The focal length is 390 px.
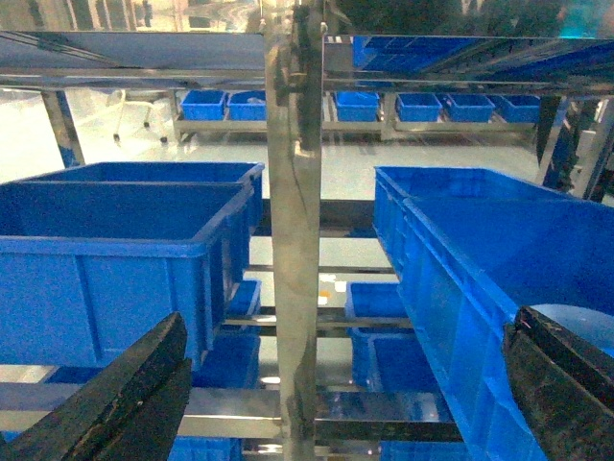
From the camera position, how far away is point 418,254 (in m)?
0.563

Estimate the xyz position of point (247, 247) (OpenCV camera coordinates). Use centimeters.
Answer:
(-13.7, 1.6, 77.2)

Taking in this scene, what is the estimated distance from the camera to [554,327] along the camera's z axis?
90 mm

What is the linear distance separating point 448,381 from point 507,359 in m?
0.363

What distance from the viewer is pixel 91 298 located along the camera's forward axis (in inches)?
17.27

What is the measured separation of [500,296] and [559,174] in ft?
2.932

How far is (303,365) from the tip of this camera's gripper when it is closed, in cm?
30.0

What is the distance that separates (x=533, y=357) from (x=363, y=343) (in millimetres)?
923

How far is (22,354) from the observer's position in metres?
0.469

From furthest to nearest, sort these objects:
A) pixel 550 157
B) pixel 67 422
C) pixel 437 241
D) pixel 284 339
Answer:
pixel 550 157
pixel 437 241
pixel 284 339
pixel 67 422

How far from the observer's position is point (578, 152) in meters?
0.974

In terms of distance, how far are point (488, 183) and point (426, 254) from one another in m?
0.646

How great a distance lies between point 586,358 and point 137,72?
23.76 inches

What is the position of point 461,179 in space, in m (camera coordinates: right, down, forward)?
(0.410, -0.170, 1.095)

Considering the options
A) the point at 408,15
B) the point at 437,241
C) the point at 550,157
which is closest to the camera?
the point at 408,15

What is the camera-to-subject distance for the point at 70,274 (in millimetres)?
426

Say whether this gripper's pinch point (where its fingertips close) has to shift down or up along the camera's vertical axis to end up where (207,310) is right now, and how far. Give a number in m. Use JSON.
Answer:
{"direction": "down", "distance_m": 0.066}

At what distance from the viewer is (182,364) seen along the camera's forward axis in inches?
3.79

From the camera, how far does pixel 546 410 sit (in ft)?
0.276

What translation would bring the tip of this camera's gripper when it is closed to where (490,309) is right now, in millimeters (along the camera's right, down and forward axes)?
(140, 38, 231)

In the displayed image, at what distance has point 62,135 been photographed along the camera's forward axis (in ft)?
3.259

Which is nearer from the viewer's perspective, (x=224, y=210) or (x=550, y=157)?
(x=224, y=210)

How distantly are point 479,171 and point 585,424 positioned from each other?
110.4 centimetres

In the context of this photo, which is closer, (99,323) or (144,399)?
(144,399)

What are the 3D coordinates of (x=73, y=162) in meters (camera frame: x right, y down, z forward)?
(-0.658, -0.206, 1.040)

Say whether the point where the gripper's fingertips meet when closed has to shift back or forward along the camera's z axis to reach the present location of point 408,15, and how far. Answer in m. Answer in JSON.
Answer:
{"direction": "forward", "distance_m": 0.133}

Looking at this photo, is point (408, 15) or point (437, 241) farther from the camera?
point (437, 241)
